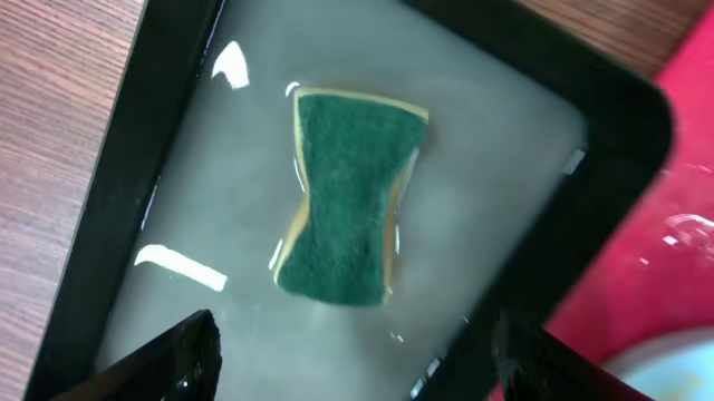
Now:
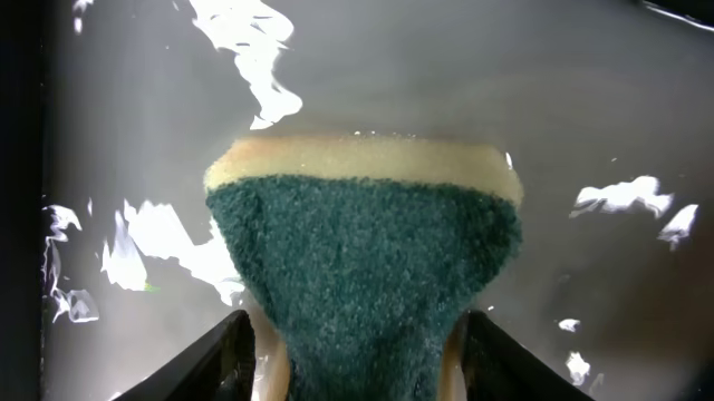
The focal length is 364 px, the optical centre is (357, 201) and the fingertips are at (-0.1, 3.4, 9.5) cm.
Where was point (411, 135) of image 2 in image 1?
[387, 97]
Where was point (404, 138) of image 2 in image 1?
[383, 95]
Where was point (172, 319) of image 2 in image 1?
[240, 187]
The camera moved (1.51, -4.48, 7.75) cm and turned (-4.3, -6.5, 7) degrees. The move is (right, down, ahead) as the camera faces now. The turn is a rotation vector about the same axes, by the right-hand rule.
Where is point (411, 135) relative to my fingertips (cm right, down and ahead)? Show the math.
Same point in image 1: (387, 97)
Lens distortion: small
Corrected for the turn = (387, 97) rotated by (4.3, 6.5, -7) degrees = (415, 59)
Shift in y = 59 - 135 = -76 px
Pixels from centre = 59 - 201 = -142 px
Depth = (focal length × move down - pixels from centre × move ahead) / shift = (364 × (-4.48) - (-142) × 7.75) / (-76) = (-1630.72 - (-1100.5)) / (-76) = -530.22 / (-76) = 7.0 cm
Right of the camera = (x - centre x) × depth / focal length = (411 - 357) × 7.0 / 364 = 1.0 cm
Down from the camera = (y - centre y) × depth / focal length = (135 - 201) × 7.0 / 364 = -1.3 cm
Offset = (right, down, depth) - fingertips = (1.0, -1.3, 7.0) - (-0.1, 3.4, 9.5) = (1.1, -4.7, -2.5) cm
Would the fingertips close on that exact spot? no
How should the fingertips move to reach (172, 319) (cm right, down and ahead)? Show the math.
Same point in image 1: (240, 187)
Lens distortion: small
Corrected for the turn = (240, 187) rotated by (4.3, 6.5, -7) degrees = (281, 172)
Shift in y = 172 - 319 = -147 px
Pixels from centre = 172 - 201 = -29 px
Depth = (focal length × move down - pixels from centre × move ahead) / shift = (364 × (-4.48) - (-29) × 7.75) / (-147) = (-1630.72 - (-224.75)) / (-147) = -1405.97 / (-147) = 9.6 cm
Right of the camera = (x - centre x) × depth / focal length = (172 - 357) × 9.6 / 364 = -4.9 cm
Down from the camera = (y - centre y) × depth / focal length = (319 - 201) × 9.6 / 364 = 3.1 cm
Offset = (right, down, depth) - fingertips = (-4.9, 3.1, 9.6) - (-0.1, 3.4, 9.5) = (-4.8, -0.3, 0.1) cm
Would the fingertips close on that exact spot? maybe
